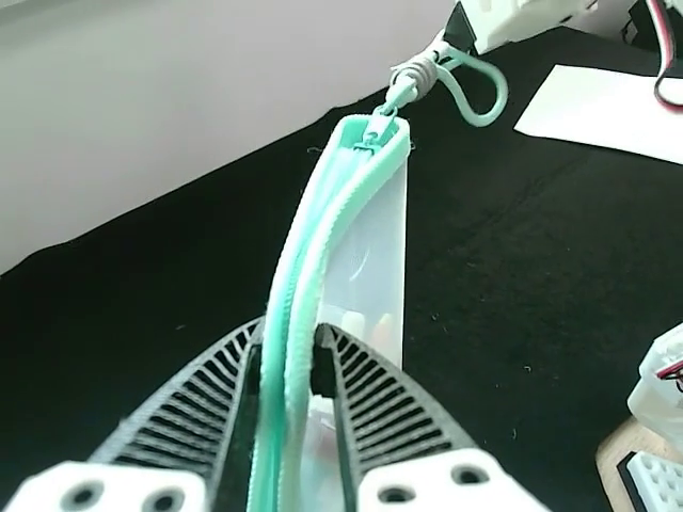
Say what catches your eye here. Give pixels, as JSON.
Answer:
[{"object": "zipper slider", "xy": [377, 130]}]

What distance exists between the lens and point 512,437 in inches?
15.13

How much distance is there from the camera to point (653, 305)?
403mm

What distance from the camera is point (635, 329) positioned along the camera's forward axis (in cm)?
39.7

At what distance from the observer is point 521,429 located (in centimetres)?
38.5
